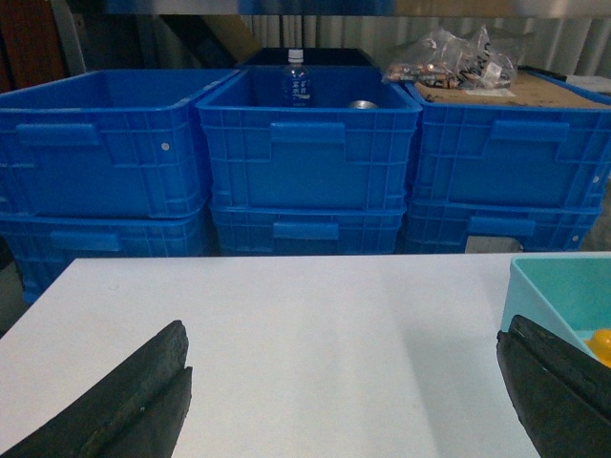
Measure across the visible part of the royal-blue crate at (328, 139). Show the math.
Actual size ≈ 28.9 cm
Endpoints: (208, 139), (410, 139)
Size in pixels = 410 − 208 = 202 px
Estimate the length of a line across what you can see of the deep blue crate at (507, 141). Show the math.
Actual size ≈ 15.7 cm
Endpoints: (500, 205), (511, 107)
Size in pixels = √((511 − 500)² + (205 − 107)²) = 99 px
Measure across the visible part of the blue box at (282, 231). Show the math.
Actual size ≈ 29.1 cm
Endpoints: (217, 230), (396, 233)
Size in pixels = √((396 − 217)² + (233 − 230)²) = 179 px
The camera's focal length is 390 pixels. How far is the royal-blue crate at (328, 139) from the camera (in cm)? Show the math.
Depth = focal length × actual size / size in pixels = 390 × 28.9 / 202 = 55.8 cm
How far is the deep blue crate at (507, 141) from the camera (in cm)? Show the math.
Depth = focal length × actual size / size in pixels = 390 × 15.7 / 99 = 61.8 cm
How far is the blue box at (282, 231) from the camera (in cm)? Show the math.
Depth = focal length × actual size / size in pixels = 390 × 29.1 / 179 = 63.4 cm
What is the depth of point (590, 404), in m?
0.07
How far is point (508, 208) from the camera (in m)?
0.63
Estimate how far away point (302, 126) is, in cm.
52.7
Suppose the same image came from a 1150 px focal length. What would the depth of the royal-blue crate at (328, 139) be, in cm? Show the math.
Depth = focal length × actual size / size in pixels = 1150 × 28.9 / 202 = 164.5 cm
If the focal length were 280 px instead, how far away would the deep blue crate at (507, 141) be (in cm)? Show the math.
Depth = focal length × actual size / size in pixels = 280 × 15.7 / 99 = 44.4 cm
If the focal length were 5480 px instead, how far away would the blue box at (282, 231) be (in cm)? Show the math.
Depth = focal length × actual size / size in pixels = 5480 × 29.1 / 179 = 890.9 cm
